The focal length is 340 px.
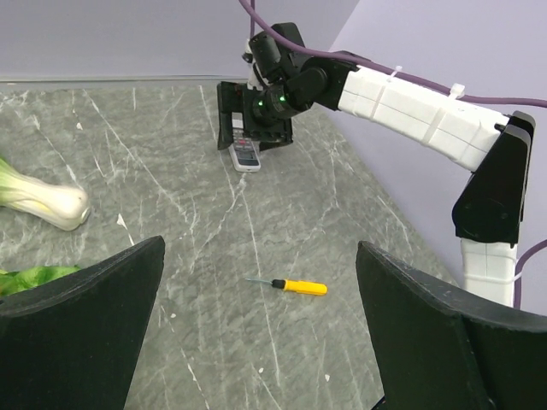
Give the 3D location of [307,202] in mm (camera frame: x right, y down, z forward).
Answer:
(71, -11, 688)

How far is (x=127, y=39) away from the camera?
60.9cm

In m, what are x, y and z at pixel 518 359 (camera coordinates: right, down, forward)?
(0.039, 0.024, 0.052)

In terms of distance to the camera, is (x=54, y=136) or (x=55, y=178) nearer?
(x=55, y=178)

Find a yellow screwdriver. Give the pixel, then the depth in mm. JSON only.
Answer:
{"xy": [295, 286], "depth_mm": 543}

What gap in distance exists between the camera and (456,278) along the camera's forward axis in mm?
757

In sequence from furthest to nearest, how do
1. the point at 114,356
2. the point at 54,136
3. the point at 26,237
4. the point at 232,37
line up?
the point at 232,37 → the point at 54,136 → the point at 26,237 → the point at 114,356

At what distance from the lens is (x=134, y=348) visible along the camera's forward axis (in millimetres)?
120

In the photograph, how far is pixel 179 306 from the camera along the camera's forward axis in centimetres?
46.3

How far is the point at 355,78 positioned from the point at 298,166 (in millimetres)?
347

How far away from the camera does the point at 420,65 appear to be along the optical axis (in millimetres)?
732

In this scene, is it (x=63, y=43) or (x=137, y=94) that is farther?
(x=137, y=94)

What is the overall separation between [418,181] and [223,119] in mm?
505

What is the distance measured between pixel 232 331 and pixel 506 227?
36.4 centimetres

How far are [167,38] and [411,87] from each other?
1.607ft

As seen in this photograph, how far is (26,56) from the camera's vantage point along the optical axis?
0.545 m

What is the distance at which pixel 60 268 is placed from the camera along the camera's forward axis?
0.909 feet

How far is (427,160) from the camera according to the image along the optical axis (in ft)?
2.526
